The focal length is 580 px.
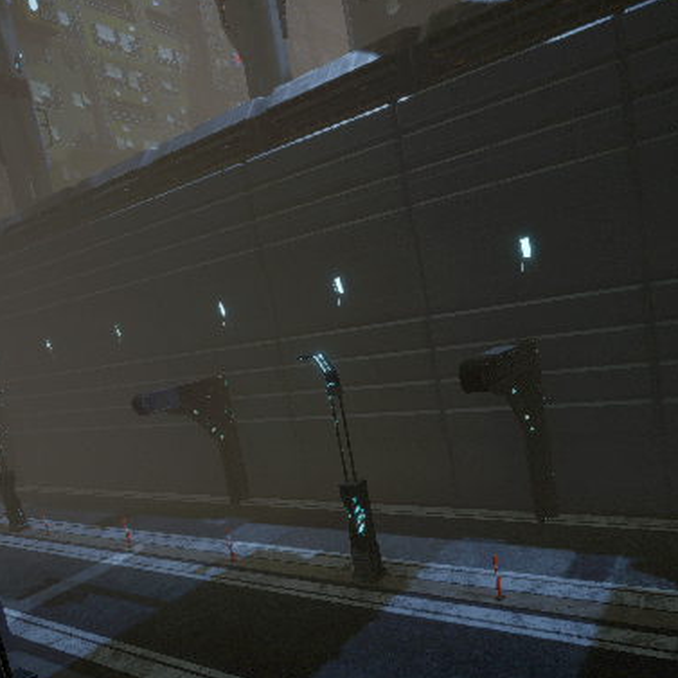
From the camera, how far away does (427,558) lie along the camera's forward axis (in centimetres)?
1399

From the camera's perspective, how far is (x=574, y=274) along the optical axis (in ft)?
46.9

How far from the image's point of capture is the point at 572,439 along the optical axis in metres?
14.8

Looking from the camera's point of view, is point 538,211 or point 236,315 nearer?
point 538,211

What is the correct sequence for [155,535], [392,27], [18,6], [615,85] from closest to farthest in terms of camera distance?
[615,85], [155,535], [392,27], [18,6]

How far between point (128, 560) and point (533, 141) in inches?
664

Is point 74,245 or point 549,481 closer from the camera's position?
point 549,481

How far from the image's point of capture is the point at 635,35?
41.9 ft

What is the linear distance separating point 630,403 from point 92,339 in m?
23.1

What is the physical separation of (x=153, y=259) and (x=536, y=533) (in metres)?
17.6

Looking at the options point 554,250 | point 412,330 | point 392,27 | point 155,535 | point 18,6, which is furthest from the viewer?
point 18,6

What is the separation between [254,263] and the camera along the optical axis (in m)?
20.6

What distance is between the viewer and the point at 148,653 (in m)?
12.2

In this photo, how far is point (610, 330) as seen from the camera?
13.7m

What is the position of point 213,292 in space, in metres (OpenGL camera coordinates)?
(-4.59, 1.63, -22.35)

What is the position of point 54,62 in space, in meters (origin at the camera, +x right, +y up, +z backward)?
(-21.85, 21.28, -49.90)

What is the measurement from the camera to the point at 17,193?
34690 mm

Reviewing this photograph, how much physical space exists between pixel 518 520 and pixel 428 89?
39.2 feet

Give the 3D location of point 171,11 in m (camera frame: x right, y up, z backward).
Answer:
(-15.45, 30.63, -59.85)

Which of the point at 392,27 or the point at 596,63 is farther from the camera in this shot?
the point at 392,27

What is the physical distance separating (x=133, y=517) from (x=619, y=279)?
768 inches

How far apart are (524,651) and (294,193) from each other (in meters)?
14.7

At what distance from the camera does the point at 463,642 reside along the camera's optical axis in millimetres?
10114
